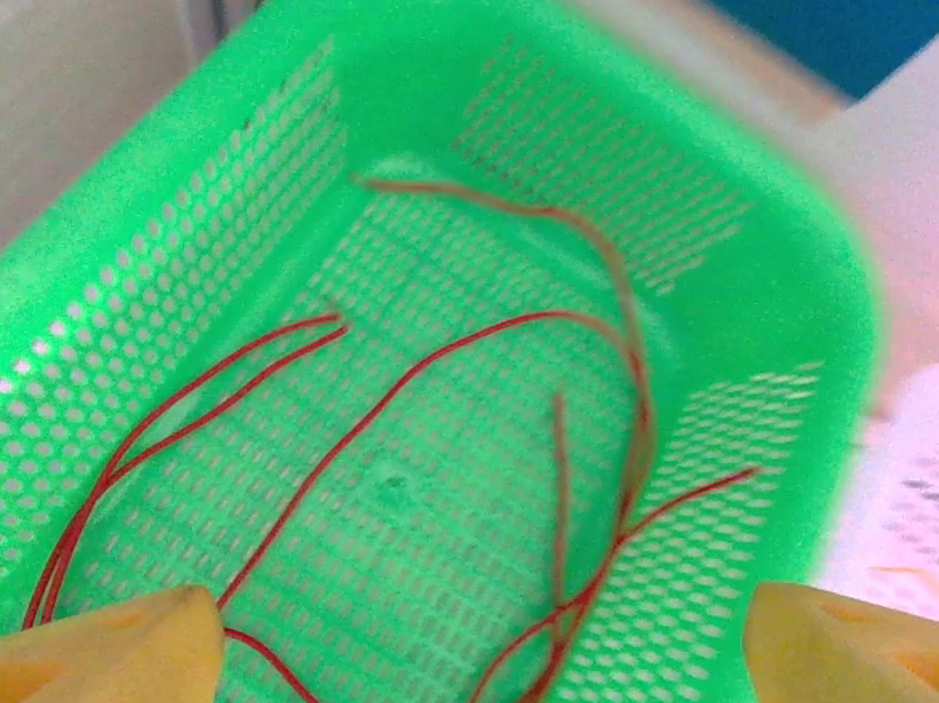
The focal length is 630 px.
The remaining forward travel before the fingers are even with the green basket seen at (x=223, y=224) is 17.2 cm.
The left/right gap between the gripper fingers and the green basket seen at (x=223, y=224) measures 9.8 cm left.
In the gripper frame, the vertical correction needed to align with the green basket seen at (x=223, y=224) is 2.3 cm up.
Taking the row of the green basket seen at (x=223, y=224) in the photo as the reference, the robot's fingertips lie below it.
